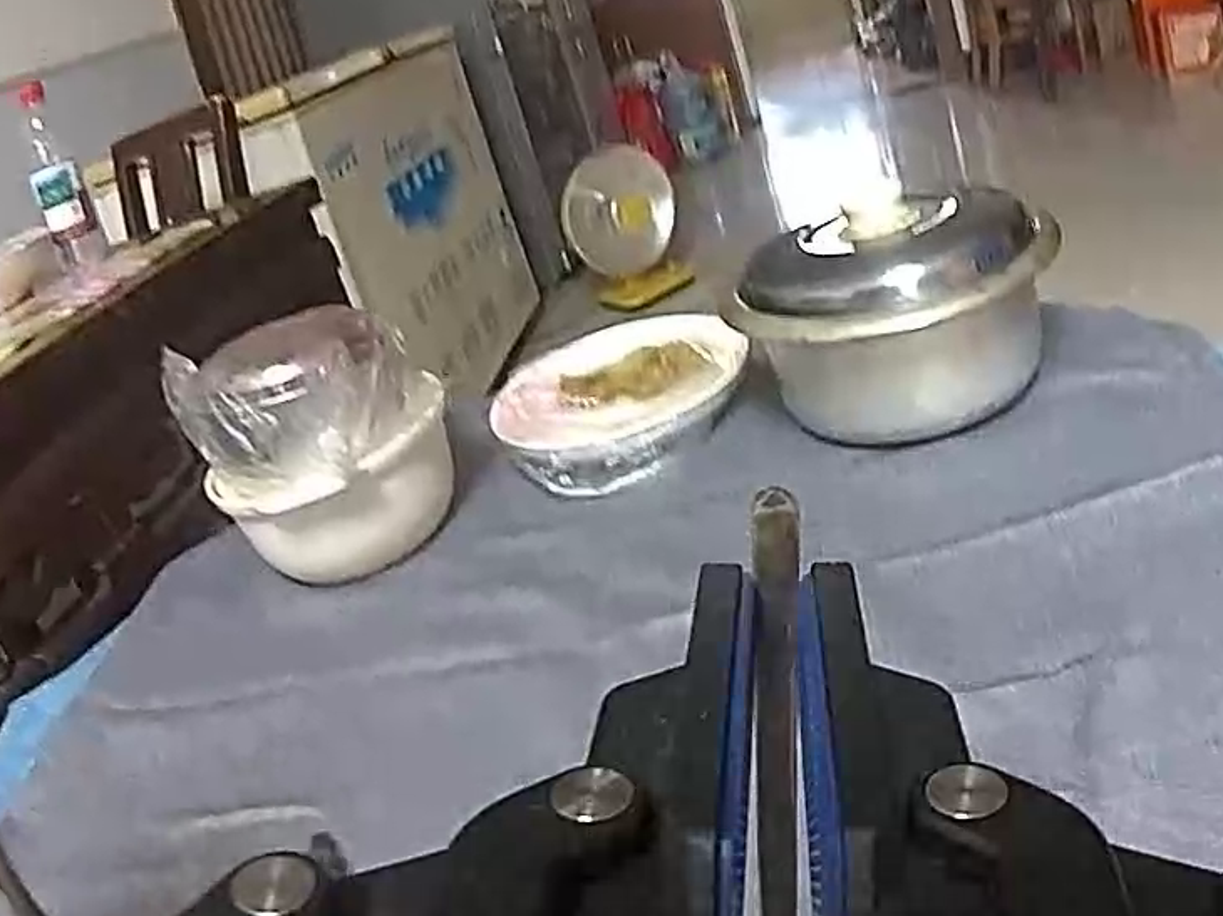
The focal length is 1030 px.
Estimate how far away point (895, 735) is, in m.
0.089
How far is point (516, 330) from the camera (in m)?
2.732
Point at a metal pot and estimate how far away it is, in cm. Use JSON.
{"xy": [897, 324], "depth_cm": 57.5}
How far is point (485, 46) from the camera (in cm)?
294.2
